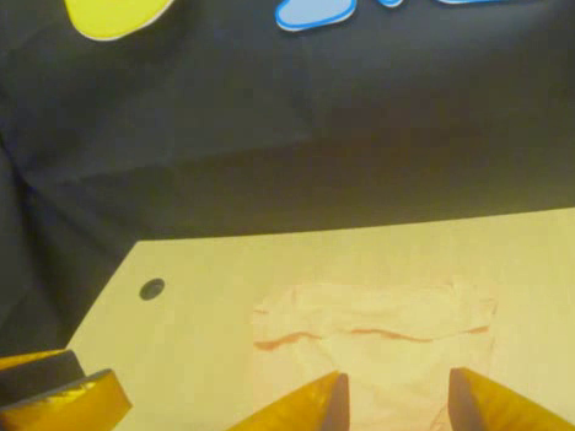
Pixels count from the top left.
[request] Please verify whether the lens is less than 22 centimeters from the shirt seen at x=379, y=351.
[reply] no
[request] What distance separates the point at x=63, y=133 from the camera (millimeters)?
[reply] 459 millimeters
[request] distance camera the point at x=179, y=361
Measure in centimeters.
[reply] 42.4 centimeters
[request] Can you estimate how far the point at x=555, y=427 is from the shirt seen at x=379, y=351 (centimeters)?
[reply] 27.2 centimeters
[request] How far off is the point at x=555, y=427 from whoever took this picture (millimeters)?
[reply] 75 millimeters
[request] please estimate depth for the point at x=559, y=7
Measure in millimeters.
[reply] 199 millimeters
